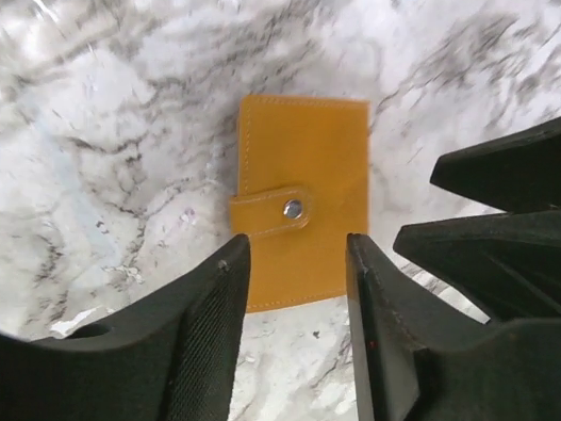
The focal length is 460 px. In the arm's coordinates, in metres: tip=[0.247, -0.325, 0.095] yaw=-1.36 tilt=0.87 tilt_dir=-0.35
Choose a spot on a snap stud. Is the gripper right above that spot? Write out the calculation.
Snap stud: pixel (293, 208)
Spot straight below the gripper: (207, 199)
Offset right in the image ≈ 0.035 m
Offset up in the image ≈ -0.004 m
Image right, in the arm's axes = (cos(yaw), sin(yaw)) = (cos(-1.36), sin(-1.36)) = (0.209, -0.978)
Image up, in the arm's axes = (-sin(yaw), cos(yaw)) = (0.978, 0.209)
Move = offset right * image right + offset up * image up = 0.035 * (0.209, -0.978) + (-0.004) * (0.978, 0.209) = (0.003, -0.035) m
Goal = tip + move = (0.247, -0.325) + (0.003, -0.035) = (0.250, -0.360) m
Distance to move = sqrt(0.003^2 + (-0.035)^2) = 0.035 m
Lined up (within 0.02 m)? 0.035 >= 0.02, so no
